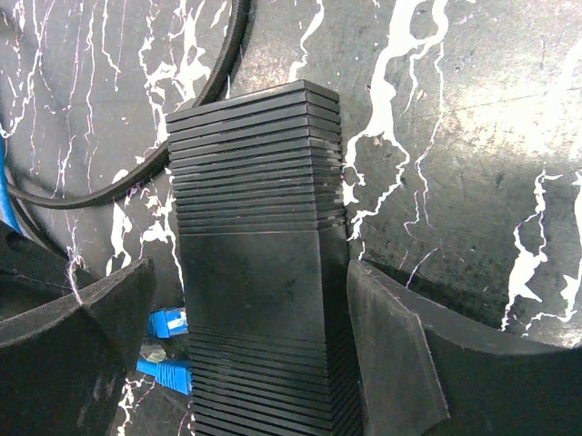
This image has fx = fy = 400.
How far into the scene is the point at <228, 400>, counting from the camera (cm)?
15.7 cm
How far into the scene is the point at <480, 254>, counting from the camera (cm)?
13.3 cm
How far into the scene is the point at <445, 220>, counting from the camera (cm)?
13.8 cm
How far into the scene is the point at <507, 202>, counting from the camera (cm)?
12.8 cm
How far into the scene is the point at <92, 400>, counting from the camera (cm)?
9.4 cm
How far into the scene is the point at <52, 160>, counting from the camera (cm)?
25.3 cm
